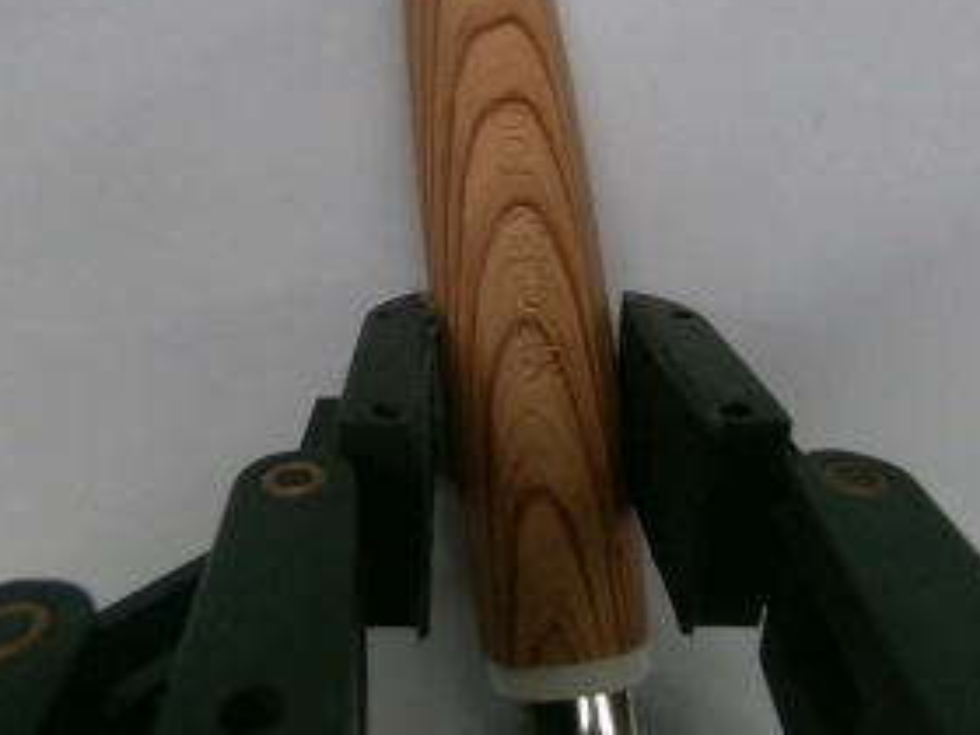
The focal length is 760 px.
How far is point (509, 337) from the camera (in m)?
0.083
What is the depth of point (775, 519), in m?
0.069
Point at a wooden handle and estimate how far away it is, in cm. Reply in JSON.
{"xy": [502, 166], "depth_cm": 8.6}
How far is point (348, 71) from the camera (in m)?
0.115
